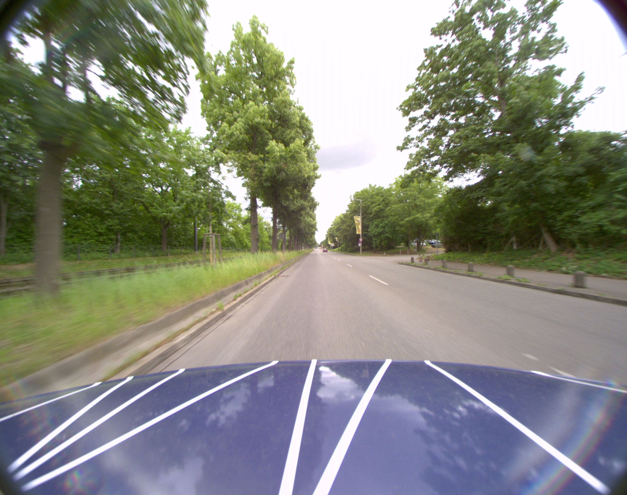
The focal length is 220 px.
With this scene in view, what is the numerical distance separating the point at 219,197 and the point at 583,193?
18.7m

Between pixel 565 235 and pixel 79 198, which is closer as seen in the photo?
pixel 565 235

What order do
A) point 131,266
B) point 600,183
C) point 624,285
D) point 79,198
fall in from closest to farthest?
point 624,285
point 600,183
point 131,266
point 79,198

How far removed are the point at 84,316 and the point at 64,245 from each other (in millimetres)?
19663

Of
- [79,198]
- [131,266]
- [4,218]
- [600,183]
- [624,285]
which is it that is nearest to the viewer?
[624,285]

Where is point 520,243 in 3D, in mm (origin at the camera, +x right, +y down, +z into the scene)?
(14144, -471, 15111)

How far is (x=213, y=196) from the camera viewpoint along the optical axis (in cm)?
1039

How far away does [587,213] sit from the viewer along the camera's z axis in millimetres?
10983

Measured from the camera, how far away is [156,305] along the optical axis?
452 cm

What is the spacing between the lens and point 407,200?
3916cm

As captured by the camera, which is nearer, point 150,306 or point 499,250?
point 150,306

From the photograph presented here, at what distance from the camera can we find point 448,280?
441 inches

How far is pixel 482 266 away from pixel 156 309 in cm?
1878

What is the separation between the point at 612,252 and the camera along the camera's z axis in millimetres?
10181

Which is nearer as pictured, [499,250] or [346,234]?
[499,250]

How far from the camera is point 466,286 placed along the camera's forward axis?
939cm

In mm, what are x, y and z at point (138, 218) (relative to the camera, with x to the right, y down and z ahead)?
(-22482, -4012, 28028)

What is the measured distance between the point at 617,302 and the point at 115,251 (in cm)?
3079

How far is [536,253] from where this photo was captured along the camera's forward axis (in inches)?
528

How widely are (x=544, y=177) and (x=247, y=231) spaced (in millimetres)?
65624

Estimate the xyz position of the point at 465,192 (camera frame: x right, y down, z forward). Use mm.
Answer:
(10924, -4134, 16006)

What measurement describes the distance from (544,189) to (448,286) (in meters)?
8.31

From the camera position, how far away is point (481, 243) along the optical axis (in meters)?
18.5
